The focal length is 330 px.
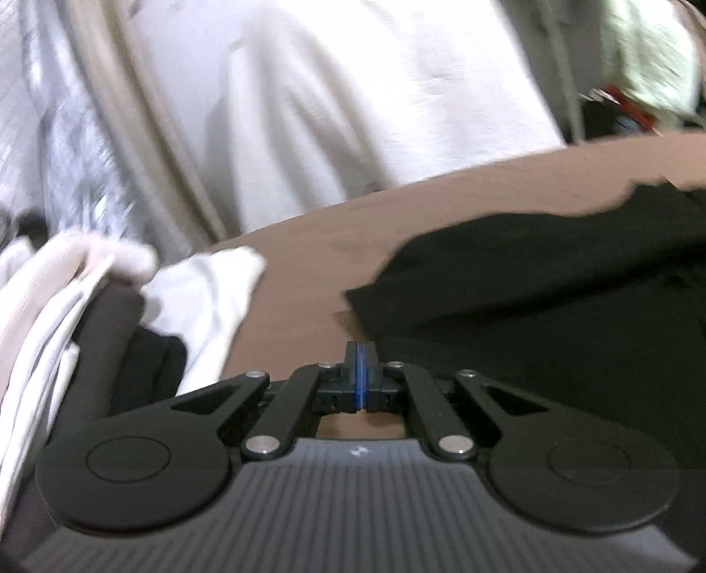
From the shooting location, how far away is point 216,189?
114.3 cm

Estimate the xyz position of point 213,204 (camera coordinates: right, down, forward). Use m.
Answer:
(-0.542, -0.301, 1.132)

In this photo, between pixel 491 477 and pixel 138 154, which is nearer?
pixel 491 477

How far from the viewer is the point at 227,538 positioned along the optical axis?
36 millimetres

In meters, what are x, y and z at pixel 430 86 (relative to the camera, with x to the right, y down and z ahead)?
(0.160, -0.437, 0.620)

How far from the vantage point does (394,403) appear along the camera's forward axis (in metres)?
0.099

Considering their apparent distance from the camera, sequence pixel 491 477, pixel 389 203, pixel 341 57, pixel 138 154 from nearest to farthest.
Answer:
pixel 491 477 → pixel 389 203 → pixel 341 57 → pixel 138 154

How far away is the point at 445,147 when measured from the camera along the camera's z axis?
0.659m

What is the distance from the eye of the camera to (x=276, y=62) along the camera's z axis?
640 mm

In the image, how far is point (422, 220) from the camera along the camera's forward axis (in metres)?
0.379

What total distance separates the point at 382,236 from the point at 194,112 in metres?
1.113

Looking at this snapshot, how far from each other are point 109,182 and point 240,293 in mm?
844

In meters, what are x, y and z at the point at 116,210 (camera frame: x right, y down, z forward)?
(-0.751, -0.228, 0.804)

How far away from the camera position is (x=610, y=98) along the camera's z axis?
642 mm

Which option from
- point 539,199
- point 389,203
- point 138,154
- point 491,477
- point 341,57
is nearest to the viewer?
point 491,477

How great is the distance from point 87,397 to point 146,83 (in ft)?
4.031

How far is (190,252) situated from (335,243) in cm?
81.2

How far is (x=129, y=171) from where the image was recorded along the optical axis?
83.9 cm

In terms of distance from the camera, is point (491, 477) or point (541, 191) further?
point (541, 191)

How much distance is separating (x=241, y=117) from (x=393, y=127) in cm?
40.0

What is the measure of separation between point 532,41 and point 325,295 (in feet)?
3.071

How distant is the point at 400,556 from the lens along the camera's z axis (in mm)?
35

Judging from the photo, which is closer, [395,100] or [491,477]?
[491,477]
